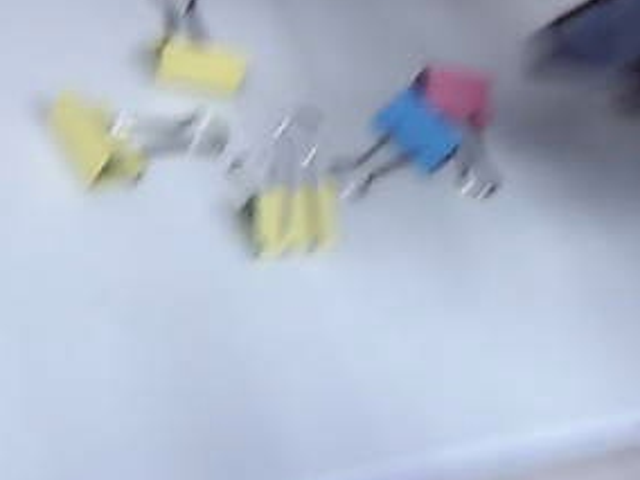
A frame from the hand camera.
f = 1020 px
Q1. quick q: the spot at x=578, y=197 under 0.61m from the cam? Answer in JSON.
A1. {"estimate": true}

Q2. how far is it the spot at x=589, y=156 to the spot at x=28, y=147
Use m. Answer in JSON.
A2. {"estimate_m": 0.202}

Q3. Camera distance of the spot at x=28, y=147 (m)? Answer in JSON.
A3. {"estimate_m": 0.268}

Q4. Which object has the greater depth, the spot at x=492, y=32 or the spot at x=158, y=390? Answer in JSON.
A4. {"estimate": "spot at x=492, y=32"}

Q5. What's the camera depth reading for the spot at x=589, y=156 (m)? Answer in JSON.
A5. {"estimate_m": 0.374}

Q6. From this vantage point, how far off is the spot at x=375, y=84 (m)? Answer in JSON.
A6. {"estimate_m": 0.350}

